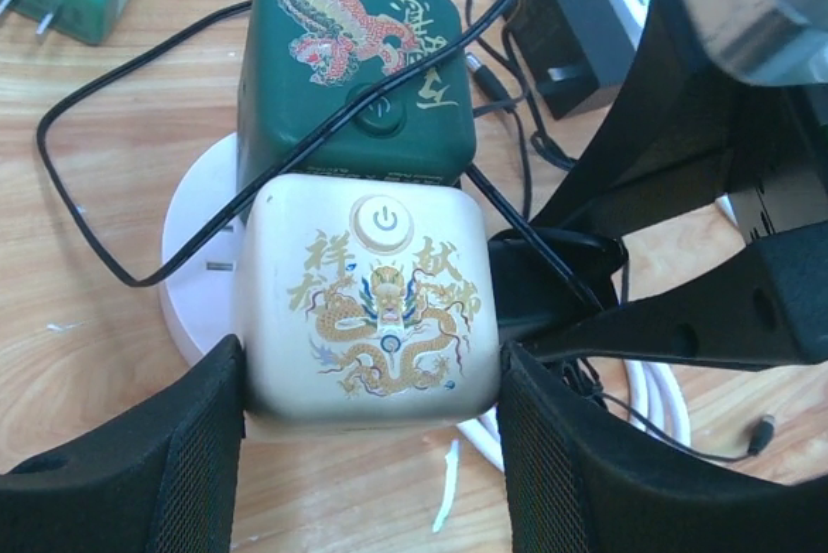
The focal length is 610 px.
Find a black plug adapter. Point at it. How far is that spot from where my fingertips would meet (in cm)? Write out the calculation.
Where the fingertips would meet: pixel (379, 354), depth ≈ 14.9 cm
Black plug adapter: pixel (564, 24), depth ≈ 28.8 cm
Ahead = object depth - fingertip depth = 28.8 - 14.9 = 13.9 cm
Right of the fingertips ≈ 8.7 cm
Down from the fingertips ≈ -13.8 cm
Straight-line distance = √(ahead² + right² + down²) = √(13.9² + 8.7² + (-13.8)²) = 21.4 cm
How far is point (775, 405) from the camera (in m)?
0.312
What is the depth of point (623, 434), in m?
0.091
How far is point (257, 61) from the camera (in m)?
0.148
